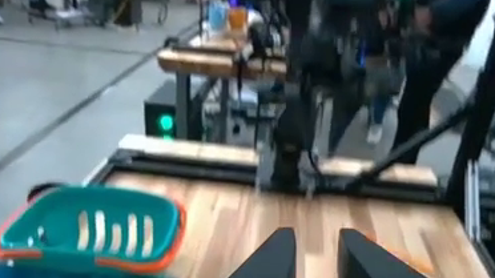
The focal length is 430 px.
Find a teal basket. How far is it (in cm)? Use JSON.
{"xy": [92, 229], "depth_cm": 69.7}
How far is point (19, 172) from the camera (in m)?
2.489
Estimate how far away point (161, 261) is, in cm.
56.0
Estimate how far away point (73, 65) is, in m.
4.352
